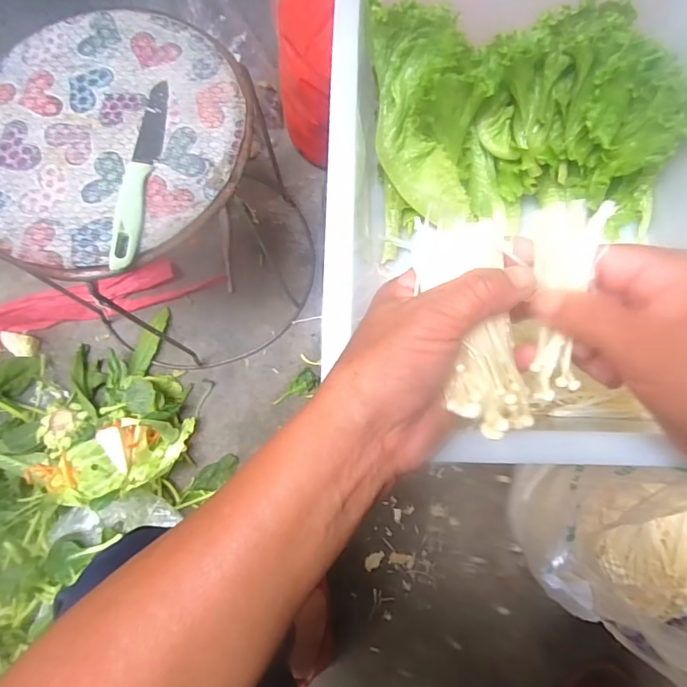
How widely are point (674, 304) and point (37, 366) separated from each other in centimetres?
87.0

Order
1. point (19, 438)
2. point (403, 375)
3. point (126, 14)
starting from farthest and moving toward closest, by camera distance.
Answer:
1. point (19, 438)
2. point (126, 14)
3. point (403, 375)

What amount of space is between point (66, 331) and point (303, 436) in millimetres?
748

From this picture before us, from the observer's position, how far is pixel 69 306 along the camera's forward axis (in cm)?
80.5

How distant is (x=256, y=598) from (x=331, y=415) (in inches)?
3.30

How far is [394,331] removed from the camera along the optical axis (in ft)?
0.682

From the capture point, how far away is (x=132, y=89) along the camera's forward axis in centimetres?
49.9

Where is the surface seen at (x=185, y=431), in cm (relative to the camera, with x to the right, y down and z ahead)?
(-23.8, 13.3, 70.9)

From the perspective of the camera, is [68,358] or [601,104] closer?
[601,104]

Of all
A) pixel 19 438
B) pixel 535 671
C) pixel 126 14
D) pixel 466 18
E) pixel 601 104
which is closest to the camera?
pixel 601 104

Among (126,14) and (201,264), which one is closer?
(126,14)

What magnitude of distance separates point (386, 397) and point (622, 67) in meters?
0.293

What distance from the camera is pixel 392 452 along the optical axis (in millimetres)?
217

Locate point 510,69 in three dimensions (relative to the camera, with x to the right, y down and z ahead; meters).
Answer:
(0.118, -0.194, 0.334)

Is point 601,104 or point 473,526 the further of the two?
point 473,526

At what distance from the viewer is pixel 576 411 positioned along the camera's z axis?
0.313m

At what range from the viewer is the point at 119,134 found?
486 millimetres

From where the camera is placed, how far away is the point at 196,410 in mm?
732

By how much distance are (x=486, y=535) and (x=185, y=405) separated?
521mm

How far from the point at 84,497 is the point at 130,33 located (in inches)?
23.03

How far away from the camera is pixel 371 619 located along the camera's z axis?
64.7 cm

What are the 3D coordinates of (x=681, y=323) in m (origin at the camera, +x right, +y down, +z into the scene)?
(0.136, -0.008, 0.189)

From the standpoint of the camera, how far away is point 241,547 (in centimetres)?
20.2
